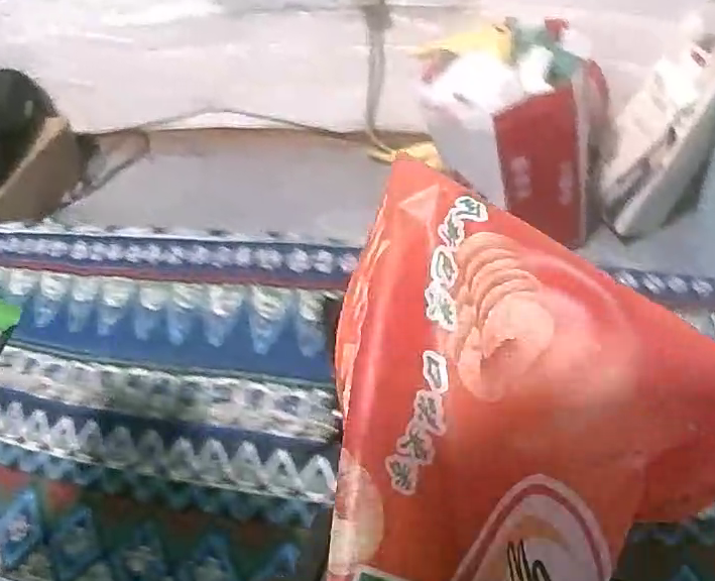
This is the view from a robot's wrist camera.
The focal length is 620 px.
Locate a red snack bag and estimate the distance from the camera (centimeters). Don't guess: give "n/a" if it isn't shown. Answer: [503, 489], 8.0 centimeters
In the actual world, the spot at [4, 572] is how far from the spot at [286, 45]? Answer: Estimated: 78.7 centimeters.
